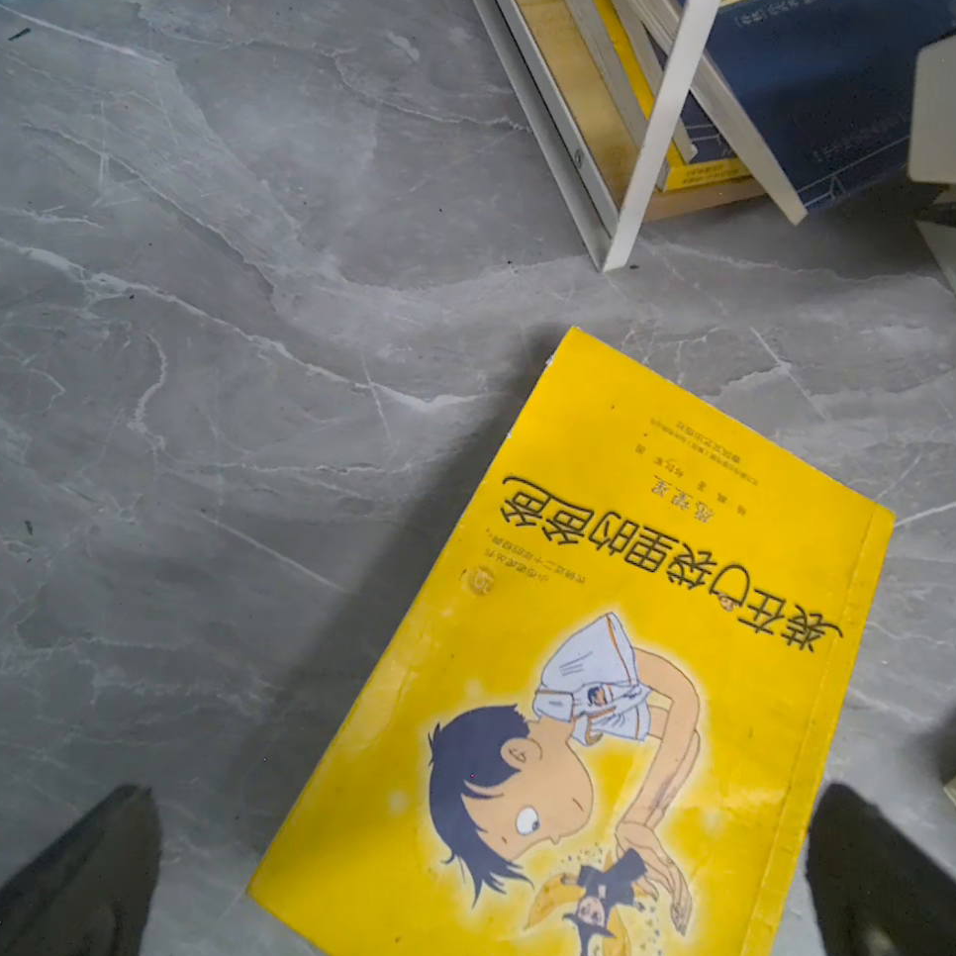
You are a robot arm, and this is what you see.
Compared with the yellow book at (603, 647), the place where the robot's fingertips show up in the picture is lower.
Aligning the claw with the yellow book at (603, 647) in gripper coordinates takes 41 mm to the right and 69 mm down.
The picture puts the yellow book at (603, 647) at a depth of 223 mm.
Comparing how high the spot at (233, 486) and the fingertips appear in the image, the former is higher.
